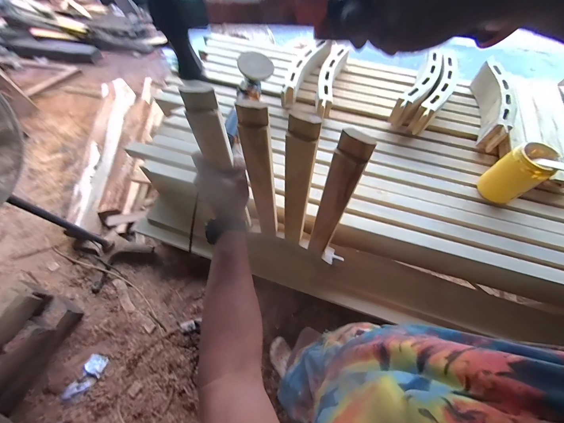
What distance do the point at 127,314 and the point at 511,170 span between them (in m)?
1.741

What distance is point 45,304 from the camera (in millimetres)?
1261

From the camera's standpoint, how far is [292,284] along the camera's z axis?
2.264 ft

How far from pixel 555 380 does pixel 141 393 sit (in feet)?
5.054

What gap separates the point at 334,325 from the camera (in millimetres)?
1315

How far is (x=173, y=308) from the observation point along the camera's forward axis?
4.560 feet

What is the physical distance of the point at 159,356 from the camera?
4.209 ft

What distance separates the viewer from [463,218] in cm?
63.0

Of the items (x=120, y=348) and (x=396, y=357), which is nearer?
(x=396, y=357)

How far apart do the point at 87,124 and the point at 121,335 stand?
176.2 cm

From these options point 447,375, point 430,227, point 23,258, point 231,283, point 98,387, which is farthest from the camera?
point 23,258

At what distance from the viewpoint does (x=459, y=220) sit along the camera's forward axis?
62.7 cm

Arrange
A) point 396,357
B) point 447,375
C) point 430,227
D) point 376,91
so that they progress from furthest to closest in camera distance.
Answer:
point 376,91
point 430,227
point 396,357
point 447,375

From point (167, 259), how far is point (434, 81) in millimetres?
1576

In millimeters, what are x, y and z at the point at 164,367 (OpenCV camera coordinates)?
(-606, 804, 1260)

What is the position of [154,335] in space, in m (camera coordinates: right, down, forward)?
(-0.692, 0.670, 1.323)

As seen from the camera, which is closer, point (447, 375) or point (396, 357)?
point (447, 375)

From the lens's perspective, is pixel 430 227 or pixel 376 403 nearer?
pixel 376 403

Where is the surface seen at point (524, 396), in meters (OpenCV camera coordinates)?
(0.189, 0.144, 0.191)

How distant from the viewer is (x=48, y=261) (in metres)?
1.504

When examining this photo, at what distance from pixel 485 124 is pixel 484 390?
2.690ft

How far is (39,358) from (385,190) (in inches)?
70.49

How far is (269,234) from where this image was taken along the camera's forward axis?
0.640 m
